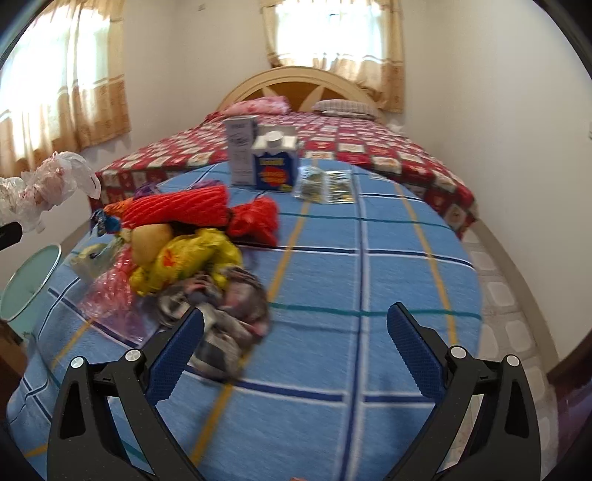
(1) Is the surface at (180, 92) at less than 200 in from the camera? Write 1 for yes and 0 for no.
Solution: 1
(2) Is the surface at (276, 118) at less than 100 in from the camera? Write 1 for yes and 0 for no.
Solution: 1
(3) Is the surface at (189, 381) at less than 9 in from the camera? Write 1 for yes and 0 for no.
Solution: 1
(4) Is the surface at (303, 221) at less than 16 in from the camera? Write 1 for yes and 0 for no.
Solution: 1
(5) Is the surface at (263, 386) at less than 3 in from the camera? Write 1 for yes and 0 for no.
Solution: 0
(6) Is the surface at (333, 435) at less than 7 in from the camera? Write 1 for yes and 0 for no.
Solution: 1
